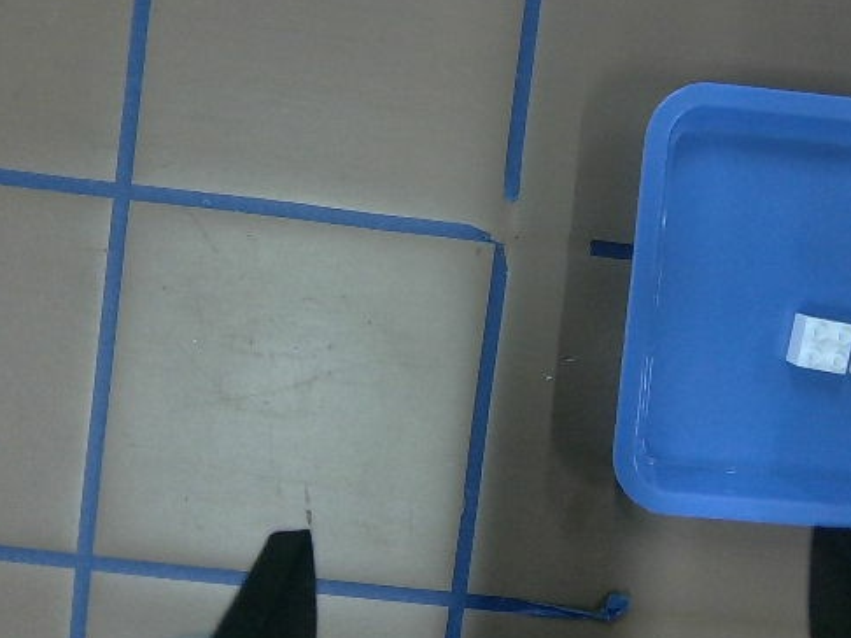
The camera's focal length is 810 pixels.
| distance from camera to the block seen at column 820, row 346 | 0.512m |
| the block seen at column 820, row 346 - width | 0.036m |
